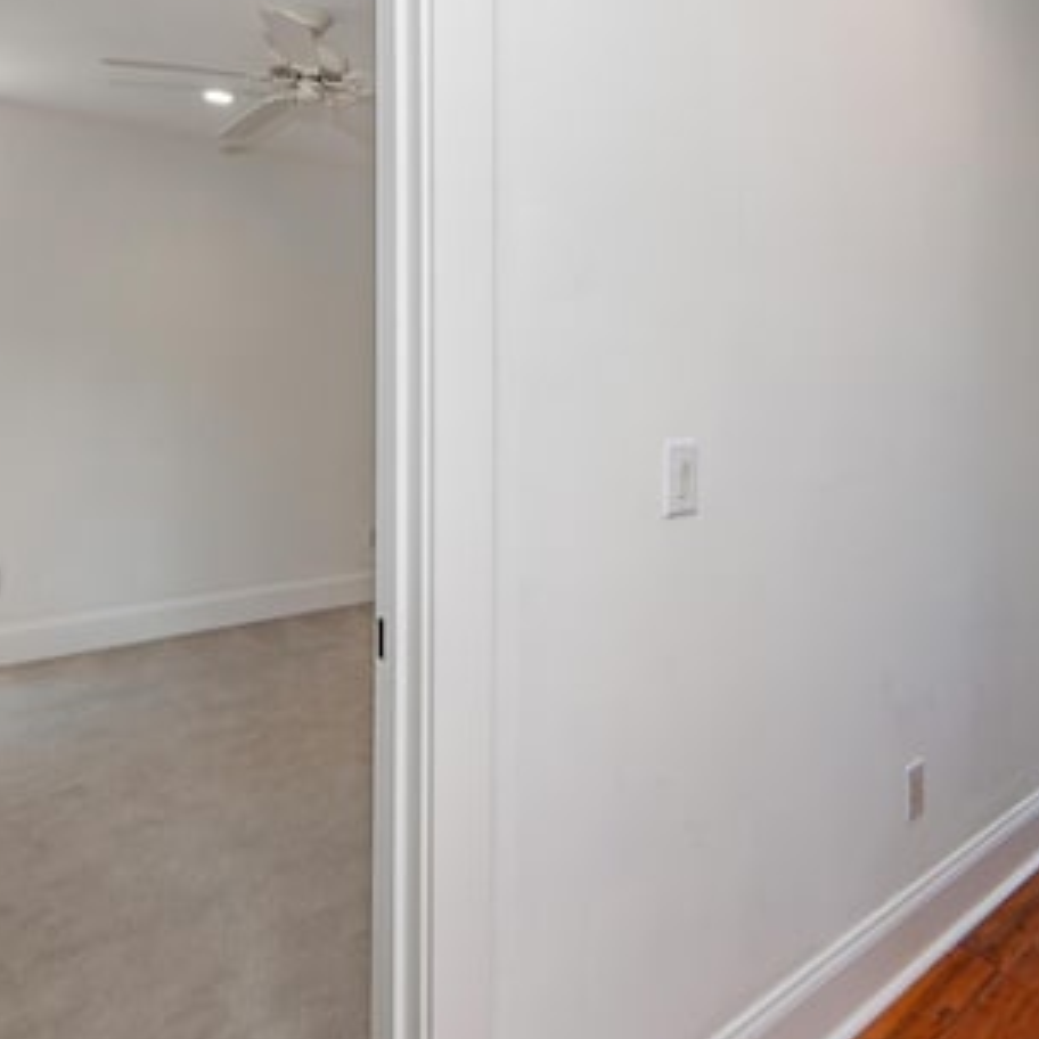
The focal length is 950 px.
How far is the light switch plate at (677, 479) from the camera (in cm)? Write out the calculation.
Opposite edges: (680, 439), (679, 518)
Real size ~ 12.7 cm
Apparent size = sqrt((680 - 679)**2 + (518 - 439)**2) = 79 px
Depth = focal length * real size / apparent size = 950 * 12.7 / 79 = 152.7 cm
